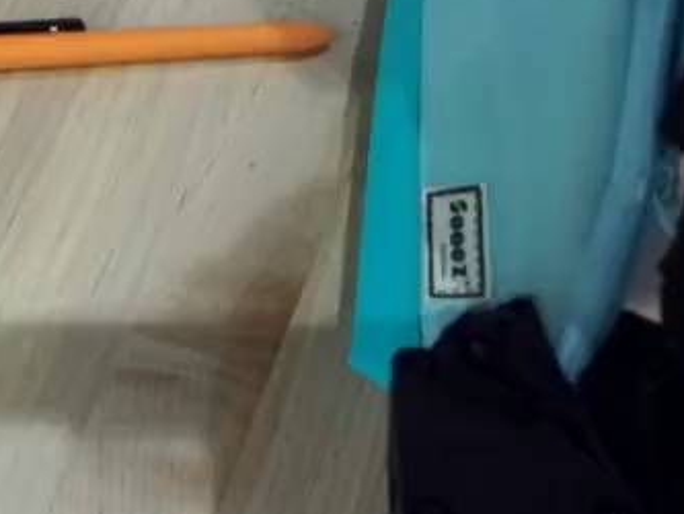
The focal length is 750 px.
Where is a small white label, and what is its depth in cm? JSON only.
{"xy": [454, 204], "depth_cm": 20.0}
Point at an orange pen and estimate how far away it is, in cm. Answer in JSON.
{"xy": [17, 44], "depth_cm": 23.1}
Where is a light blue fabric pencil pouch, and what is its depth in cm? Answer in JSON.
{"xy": [541, 13], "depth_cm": 18.9}
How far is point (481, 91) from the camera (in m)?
0.197
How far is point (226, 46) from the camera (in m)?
0.252
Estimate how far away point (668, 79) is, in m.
0.172
